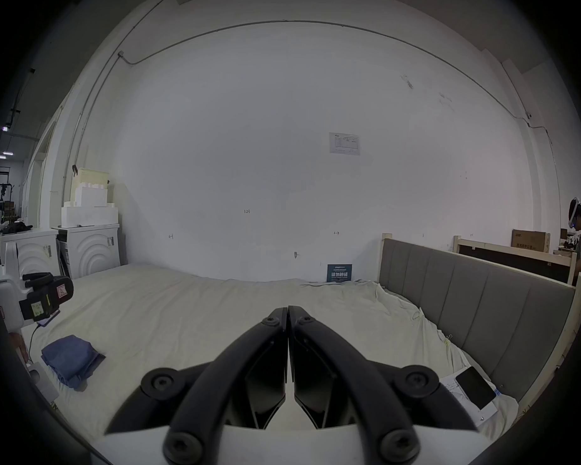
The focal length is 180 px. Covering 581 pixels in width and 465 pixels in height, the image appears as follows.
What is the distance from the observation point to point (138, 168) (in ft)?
3.869

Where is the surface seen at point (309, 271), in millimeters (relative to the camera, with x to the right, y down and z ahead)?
(128, 268, 1211)

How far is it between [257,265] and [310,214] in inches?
19.87

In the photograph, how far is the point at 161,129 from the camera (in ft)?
3.752

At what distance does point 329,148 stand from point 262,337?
1282mm

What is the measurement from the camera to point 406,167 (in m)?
1.142

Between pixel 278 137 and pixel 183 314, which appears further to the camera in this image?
pixel 278 137

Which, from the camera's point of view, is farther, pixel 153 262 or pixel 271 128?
pixel 153 262

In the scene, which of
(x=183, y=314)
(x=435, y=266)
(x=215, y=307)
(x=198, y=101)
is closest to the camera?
(x=435, y=266)

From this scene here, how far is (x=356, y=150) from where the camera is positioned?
114.4cm

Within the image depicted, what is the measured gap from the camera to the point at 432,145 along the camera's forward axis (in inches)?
43.81

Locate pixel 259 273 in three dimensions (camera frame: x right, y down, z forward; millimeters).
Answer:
(-215, 289, 1217)

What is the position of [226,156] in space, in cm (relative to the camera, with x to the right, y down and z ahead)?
(-46.1, -54.7, 116.4)

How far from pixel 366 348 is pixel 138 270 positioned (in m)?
1.510

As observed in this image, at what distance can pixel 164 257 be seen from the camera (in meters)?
1.228

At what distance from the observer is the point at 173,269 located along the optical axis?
1233 millimetres

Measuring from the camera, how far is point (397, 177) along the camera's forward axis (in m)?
1.152

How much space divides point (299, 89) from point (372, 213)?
1.100 metres

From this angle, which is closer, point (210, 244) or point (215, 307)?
point (215, 307)

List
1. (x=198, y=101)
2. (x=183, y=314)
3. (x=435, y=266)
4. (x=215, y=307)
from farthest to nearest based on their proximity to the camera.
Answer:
(x=198, y=101) > (x=215, y=307) > (x=183, y=314) > (x=435, y=266)

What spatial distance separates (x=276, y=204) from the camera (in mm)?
1185

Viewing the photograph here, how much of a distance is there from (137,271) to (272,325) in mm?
1468

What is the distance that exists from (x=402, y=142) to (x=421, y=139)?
9.26 inches
